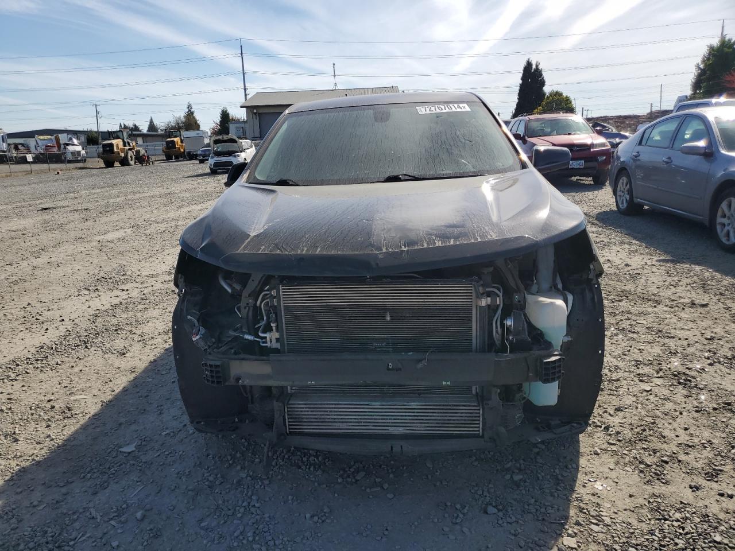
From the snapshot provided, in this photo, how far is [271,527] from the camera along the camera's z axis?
2.37 m

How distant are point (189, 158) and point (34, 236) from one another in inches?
1896

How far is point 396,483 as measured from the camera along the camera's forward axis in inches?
104

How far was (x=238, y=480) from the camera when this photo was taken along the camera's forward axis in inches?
107

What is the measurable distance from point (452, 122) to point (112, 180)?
2482 centimetres

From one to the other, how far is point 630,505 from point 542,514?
1.28 feet

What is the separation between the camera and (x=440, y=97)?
12.8 feet

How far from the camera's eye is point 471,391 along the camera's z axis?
8.02 feet

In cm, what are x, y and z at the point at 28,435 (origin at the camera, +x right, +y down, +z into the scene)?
(-198, 94, 323)

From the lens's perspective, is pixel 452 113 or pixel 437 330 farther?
pixel 452 113

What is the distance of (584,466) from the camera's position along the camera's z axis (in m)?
2.70

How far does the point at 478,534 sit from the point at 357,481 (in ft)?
2.12

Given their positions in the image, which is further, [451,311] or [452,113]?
[452,113]

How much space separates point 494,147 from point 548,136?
10502 millimetres

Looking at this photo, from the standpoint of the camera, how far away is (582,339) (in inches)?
102

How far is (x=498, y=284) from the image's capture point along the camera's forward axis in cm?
244

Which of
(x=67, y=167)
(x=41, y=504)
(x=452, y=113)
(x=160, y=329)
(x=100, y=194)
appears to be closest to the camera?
(x=41, y=504)

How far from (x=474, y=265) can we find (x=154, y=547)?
1783 millimetres

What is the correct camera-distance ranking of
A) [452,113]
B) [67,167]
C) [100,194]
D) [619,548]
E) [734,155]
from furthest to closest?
[67,167] > [100,194] > [734,155] > [452,113] > [619,548]

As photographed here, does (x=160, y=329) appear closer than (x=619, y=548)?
No

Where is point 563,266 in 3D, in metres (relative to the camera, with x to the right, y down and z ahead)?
(0.96, -0.05, 2.70)

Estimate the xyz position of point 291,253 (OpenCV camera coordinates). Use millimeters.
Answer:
(-312, -91, 2268)

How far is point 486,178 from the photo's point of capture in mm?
3014
